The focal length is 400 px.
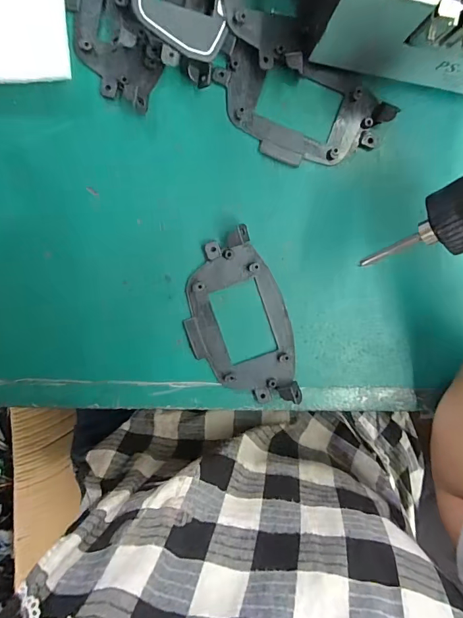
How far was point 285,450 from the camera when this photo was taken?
0.365 m

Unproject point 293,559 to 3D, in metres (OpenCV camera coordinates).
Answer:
(0.038, 0.152, 0.243)

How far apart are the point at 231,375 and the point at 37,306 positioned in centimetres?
14.3

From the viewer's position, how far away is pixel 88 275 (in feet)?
0.885

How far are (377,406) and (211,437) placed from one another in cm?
17.3

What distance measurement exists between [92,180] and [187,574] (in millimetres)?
251

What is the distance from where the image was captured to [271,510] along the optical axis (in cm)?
28.7

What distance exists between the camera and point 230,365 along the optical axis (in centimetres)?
27.9

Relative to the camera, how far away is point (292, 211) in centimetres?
27.1

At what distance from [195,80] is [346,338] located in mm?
202

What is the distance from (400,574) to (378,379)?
0.391 ft

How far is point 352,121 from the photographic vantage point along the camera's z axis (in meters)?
0.265

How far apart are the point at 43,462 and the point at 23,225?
449 mm

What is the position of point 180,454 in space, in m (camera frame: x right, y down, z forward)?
(-0.049, 0.140, 0.384)

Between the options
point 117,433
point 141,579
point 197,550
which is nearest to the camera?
point 141,579

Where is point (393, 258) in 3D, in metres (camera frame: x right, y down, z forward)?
(0.117, -0.037, 0.284)

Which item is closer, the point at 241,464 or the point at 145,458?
the point at 241,464

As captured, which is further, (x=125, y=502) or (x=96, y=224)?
(x=125, y=502)

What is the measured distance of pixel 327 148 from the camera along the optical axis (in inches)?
10.47

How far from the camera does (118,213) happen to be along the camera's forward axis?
26.2 cm

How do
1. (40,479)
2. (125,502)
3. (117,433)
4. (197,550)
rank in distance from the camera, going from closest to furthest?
1. (197,550)
2. (125,502)
3. (117,433)
4. (40,479)

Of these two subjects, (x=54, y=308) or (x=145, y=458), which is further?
(x=145, y=458)

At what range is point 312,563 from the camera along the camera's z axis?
23.8 cm
